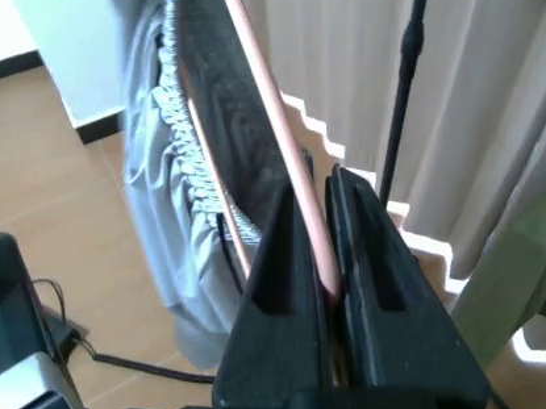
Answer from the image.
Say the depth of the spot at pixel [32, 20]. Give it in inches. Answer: Looks like 61.6 in.
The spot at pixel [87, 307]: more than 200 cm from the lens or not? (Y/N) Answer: N
